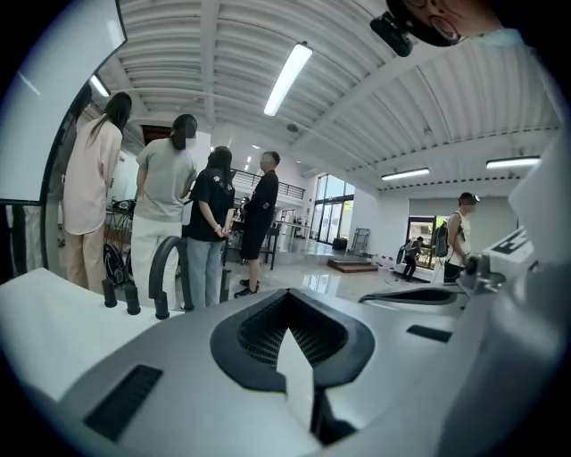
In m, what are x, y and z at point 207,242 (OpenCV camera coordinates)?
(-0.618, 0.127, 0.976)

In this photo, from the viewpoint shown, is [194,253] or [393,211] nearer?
[194,253]

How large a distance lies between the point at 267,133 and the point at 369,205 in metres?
4.145

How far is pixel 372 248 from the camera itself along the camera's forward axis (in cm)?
414.5

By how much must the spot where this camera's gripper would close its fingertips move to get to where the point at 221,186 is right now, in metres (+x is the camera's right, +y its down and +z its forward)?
(-0.505, -0.369, 0.860)

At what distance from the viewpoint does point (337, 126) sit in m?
1.950

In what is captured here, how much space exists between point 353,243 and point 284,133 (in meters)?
4.331

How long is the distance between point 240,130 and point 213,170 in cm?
217.6

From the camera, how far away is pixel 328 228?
516.2cm

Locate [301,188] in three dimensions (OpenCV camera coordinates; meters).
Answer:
(0.607, -1.461, 5.081)

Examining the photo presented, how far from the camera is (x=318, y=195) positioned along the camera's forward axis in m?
5.188

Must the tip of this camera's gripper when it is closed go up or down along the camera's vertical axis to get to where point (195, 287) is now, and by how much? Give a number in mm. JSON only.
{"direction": "down", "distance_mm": 465}

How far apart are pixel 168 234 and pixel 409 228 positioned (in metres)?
5.199

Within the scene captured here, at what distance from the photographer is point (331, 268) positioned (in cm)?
327.4

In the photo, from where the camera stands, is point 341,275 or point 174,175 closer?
point 174,175

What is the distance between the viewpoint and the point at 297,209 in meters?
5.303

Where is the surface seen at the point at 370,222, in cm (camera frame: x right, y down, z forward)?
(305.4, -13.2, 435.0)

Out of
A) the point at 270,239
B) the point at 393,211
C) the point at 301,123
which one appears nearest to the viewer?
the point at 301,123

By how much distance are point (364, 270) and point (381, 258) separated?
1055mm

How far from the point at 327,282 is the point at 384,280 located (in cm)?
163.2

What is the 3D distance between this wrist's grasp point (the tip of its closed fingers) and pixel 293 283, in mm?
2188

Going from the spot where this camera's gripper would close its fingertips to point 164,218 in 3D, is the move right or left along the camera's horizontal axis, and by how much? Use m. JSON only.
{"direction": "left", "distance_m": 0.751}

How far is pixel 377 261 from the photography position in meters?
3.791

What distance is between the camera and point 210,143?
2450 mm

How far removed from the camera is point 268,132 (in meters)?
2.498

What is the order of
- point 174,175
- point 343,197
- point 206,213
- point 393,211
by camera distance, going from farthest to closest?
point 343,197 > point 393,211 > point 206,213 > point 174,175

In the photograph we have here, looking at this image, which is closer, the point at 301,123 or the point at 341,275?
the point at 301,123
